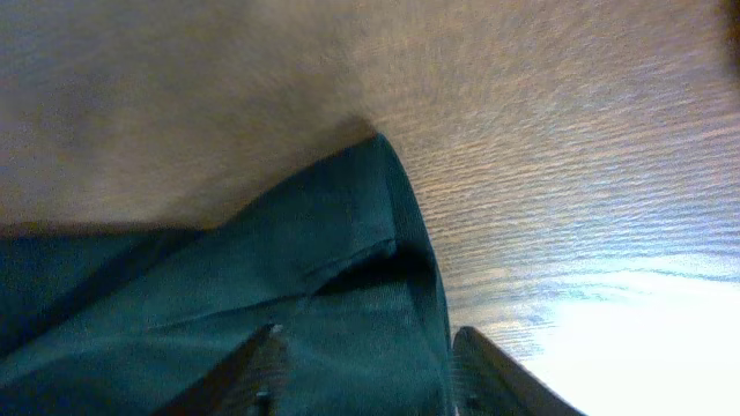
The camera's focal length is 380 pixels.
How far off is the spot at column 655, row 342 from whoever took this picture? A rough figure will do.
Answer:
About 6 in from the camera.
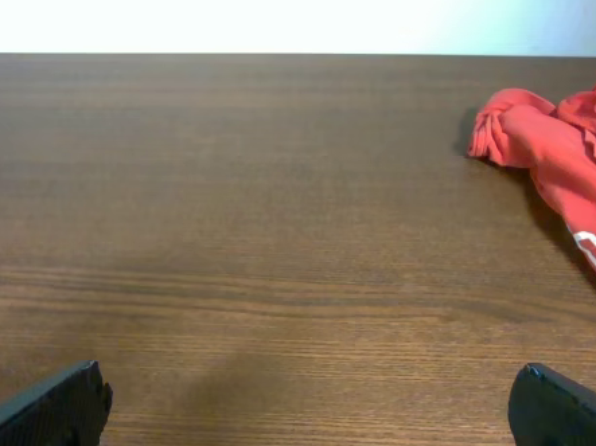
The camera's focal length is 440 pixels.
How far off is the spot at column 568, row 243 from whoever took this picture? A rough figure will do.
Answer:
About 12 in from the camera.
